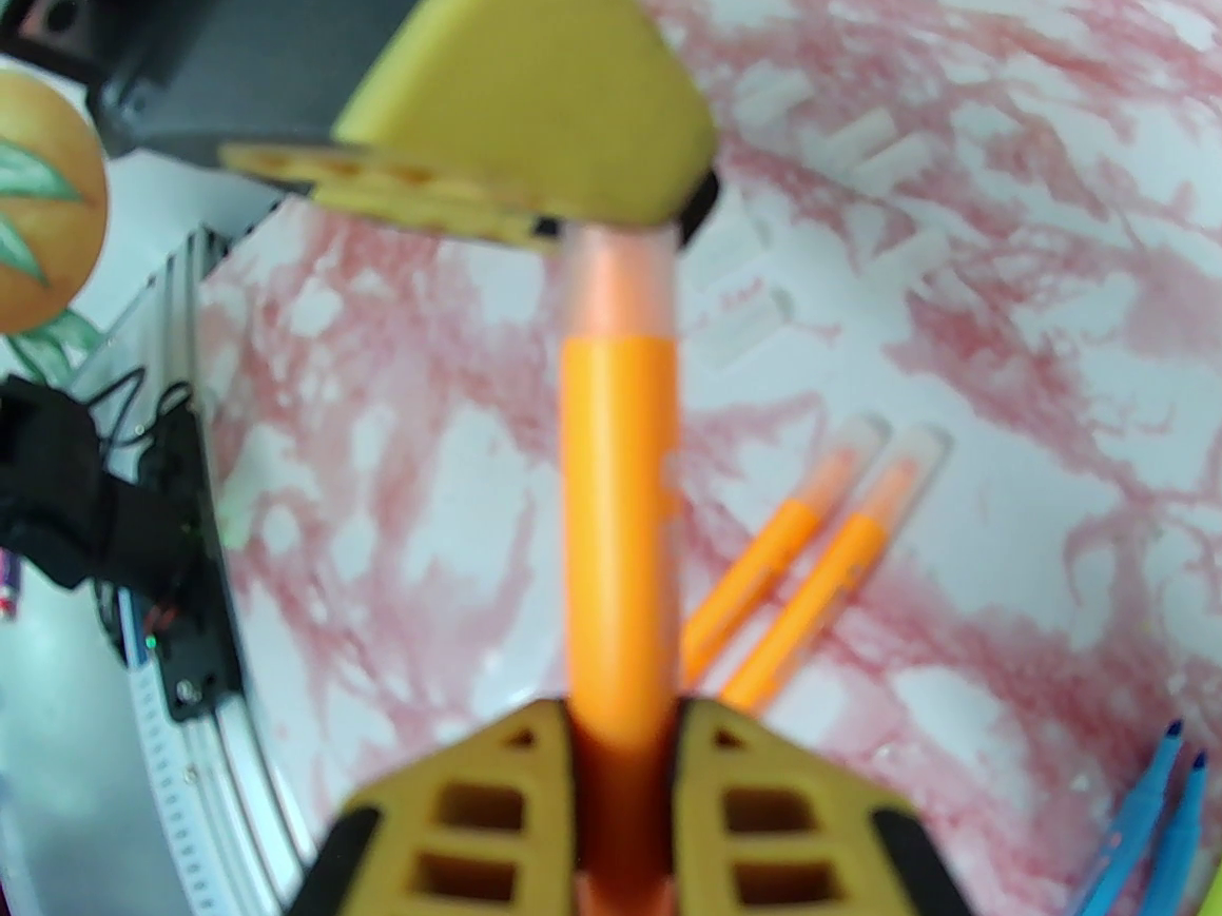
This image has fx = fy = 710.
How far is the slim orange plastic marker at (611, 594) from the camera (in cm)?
8.3
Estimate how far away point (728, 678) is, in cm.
21.9
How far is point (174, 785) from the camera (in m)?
0.278
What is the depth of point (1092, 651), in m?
0.175
